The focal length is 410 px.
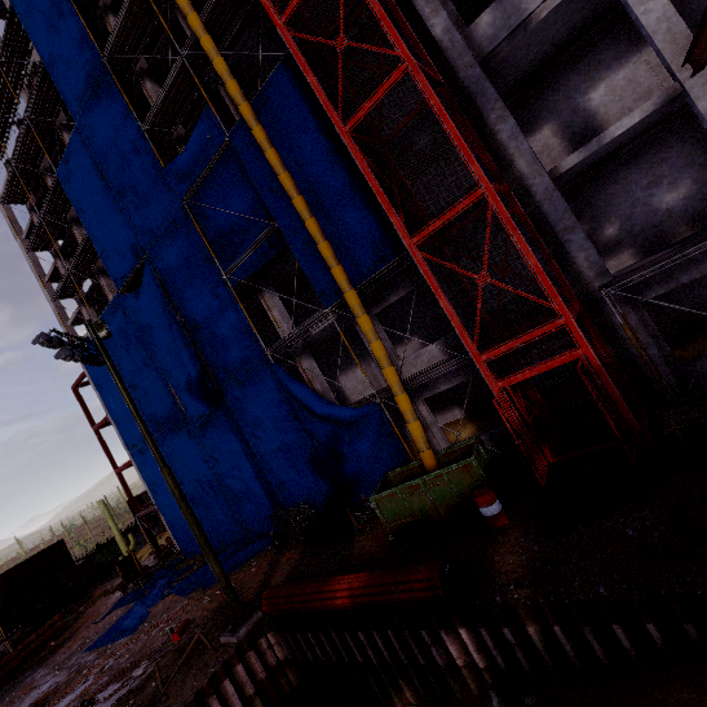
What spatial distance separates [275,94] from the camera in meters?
14.6

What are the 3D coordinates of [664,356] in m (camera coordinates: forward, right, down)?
(12.61, 9.04, 0.07)

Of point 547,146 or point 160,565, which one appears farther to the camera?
point 160,565

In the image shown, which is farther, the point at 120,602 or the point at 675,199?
the point at 120,602

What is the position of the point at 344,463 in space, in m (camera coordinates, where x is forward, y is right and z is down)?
(17.48, -0.45, 4.63)

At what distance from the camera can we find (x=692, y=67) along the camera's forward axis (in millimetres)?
10598

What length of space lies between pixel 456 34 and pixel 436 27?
0.75 meters

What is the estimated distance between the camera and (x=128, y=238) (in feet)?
69.7

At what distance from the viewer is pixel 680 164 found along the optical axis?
14.4 meters

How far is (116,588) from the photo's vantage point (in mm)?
29046

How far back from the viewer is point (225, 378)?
2009cm

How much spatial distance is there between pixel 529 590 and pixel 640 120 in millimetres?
12333

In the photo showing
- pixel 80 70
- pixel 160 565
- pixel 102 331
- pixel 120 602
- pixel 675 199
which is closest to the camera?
pixel 102 331

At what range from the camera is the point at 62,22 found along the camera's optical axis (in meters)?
19.5

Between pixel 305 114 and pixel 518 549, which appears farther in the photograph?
pixel 305 114

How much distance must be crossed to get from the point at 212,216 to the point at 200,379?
26.2 feet

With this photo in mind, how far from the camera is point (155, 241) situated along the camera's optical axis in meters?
20.1

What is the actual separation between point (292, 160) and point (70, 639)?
28.7 meters

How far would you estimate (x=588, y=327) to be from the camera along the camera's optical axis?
498 inches

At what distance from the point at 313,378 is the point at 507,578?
1220cm

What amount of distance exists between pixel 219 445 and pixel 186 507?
8488 mm

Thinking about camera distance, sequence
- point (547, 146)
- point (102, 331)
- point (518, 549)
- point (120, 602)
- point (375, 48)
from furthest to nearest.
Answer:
point (120, 602)
point (547, 146)
point (102, 331)
point (375, 48)
point (518, 549)

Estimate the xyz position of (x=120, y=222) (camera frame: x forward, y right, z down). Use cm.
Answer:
(2123, -1241, -693)
